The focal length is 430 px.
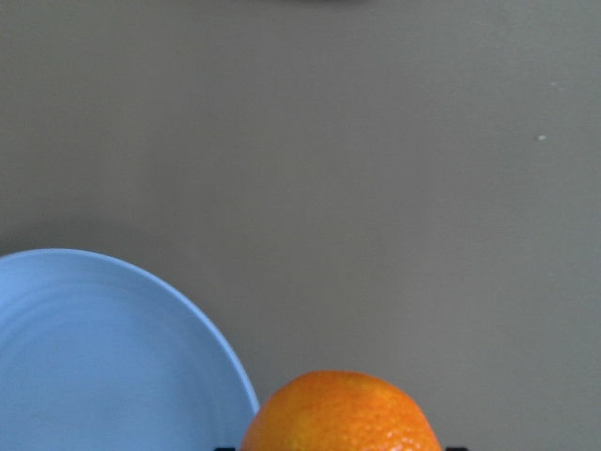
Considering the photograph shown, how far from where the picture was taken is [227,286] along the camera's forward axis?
25.7 cm

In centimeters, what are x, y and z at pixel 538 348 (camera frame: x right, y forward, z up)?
(13.0, 23.7, -6.8)

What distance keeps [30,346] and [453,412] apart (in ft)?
0.838

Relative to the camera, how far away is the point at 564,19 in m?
0.233

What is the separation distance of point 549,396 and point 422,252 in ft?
0.342

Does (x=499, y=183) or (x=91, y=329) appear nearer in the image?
(x=499, y=183)

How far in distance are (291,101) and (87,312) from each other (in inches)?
6.90

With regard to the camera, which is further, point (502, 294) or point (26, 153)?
point (26, 153)

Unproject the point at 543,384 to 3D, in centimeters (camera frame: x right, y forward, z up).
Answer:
(13.2, 23.7, -8.8)

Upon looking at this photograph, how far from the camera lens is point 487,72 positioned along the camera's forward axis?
238 mm

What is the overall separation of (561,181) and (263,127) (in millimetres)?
167

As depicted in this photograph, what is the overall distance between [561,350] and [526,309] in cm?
2.9

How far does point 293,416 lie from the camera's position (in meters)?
0.135

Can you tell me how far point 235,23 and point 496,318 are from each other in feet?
0.736

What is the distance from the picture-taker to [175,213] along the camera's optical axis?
260mm

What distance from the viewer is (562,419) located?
0.774ft

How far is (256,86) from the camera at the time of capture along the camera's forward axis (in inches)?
9.96

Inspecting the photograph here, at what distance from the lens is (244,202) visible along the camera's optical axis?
0.255 metres

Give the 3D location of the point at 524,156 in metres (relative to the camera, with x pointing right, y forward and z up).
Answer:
(0.121, 0.237, 0.037)

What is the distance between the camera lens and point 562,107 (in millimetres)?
234
